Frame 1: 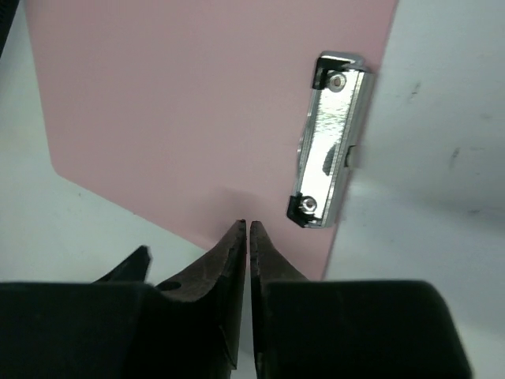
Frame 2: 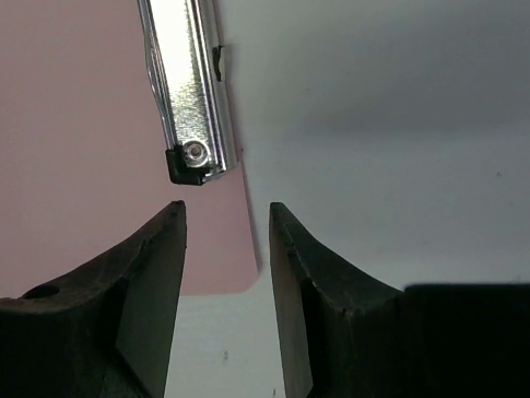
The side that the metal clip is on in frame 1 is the right.
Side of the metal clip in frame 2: left.
